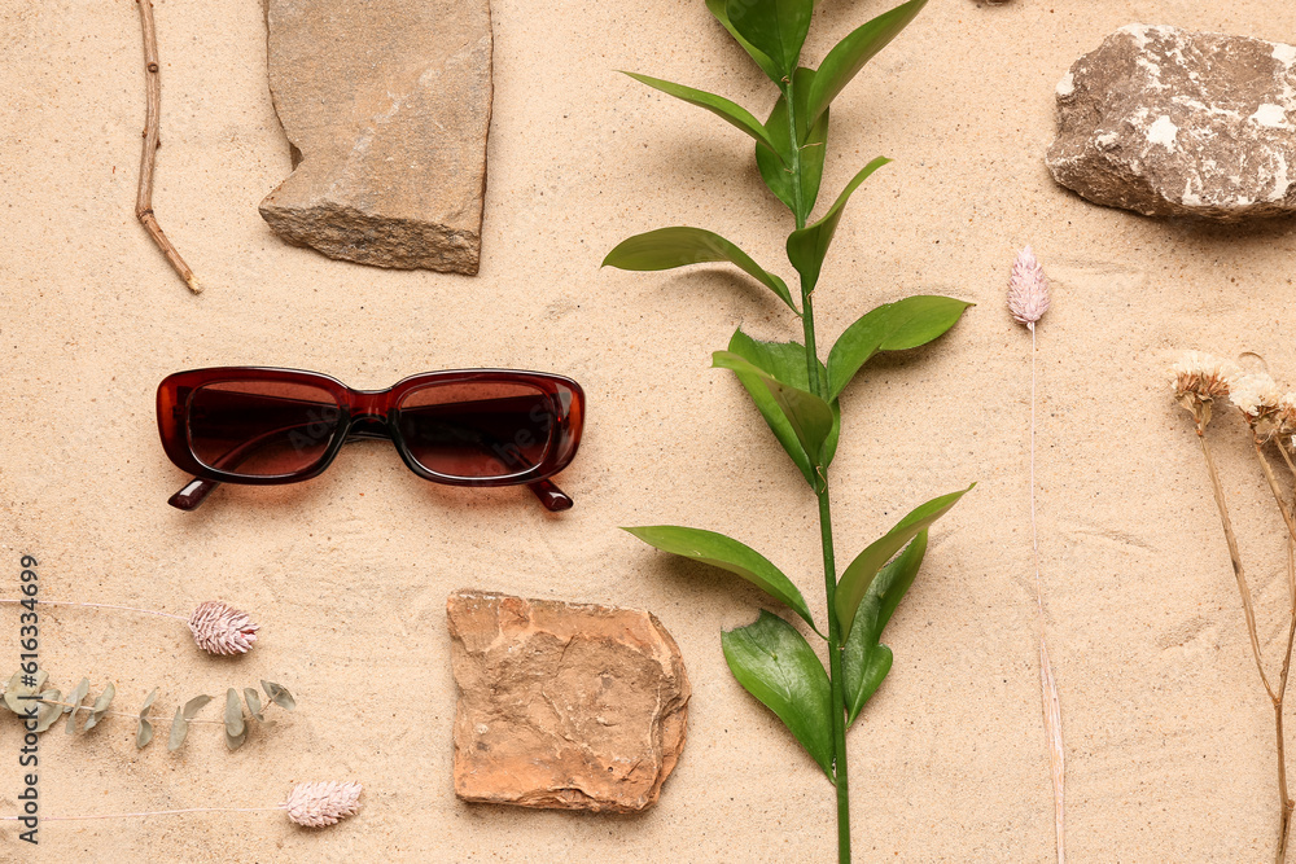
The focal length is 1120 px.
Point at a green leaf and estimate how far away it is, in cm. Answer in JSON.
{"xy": [726, 560], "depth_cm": 36.7}
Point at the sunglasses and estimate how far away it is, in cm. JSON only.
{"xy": [337, 413], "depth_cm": 38.2}
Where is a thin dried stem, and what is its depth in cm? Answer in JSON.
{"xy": [1234, 553], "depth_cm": 36.7}
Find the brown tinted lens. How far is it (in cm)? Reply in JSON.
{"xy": [477, 428], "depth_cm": 38.3}
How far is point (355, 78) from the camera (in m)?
0.39
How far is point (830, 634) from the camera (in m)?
0.37
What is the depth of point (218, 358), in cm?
39.6
